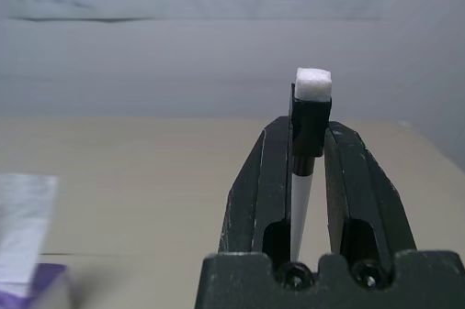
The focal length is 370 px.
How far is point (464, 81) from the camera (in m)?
1.386
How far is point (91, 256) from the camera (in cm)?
45.6
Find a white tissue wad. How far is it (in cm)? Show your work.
Pixel: (17, 202)
Edges: (11, 293), (18, 174)
Span in pixels = √((18 - 11)² + (293 - 174)²) = 119 px
Actual span ≈ 9.8 cm
Distance = focal length × actual span / span in pixels = 370 × 9.8 / 119 = 30.5 cm
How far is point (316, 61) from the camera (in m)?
1.357
